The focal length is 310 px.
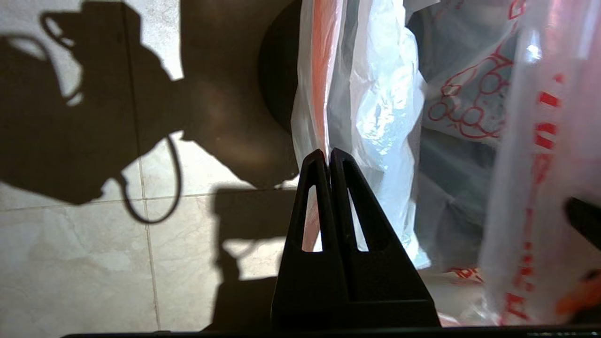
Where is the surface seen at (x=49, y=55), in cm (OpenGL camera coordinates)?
(-25.9, 12.2, -31.4)

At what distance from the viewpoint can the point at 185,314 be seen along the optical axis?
0.481m

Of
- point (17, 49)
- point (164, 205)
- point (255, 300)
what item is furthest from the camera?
point (255, 300)

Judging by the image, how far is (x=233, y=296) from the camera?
0.504 meters

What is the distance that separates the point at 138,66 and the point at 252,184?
206 millimetres

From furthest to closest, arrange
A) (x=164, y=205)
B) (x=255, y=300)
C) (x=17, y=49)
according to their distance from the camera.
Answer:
1. (x=255, y=300)
2. (x=164, y=205)
3. (x=17, y=49)

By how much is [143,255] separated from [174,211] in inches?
3.04

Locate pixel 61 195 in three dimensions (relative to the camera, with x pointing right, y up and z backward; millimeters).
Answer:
(-284, -26, -362)

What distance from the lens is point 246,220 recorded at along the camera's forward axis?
0.464 m

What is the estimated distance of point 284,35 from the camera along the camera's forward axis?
38.5 centimetres

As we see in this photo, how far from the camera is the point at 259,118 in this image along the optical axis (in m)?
0.419

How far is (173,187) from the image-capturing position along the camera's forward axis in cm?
40.8

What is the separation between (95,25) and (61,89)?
0.256 ft

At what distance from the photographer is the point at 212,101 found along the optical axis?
15.33 inches

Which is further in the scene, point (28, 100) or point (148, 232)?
point (148, 232)

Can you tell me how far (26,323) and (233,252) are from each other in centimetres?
27.4

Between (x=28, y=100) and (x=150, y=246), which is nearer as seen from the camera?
(x=28, y=100)

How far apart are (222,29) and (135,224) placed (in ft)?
0.900

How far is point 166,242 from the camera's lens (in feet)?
1.414

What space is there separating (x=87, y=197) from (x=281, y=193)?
0.829ft

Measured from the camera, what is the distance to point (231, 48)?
0.376 meters

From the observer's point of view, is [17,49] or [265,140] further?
[265,140]

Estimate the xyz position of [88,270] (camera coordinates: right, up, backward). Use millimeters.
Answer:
(-280, -129, -404)
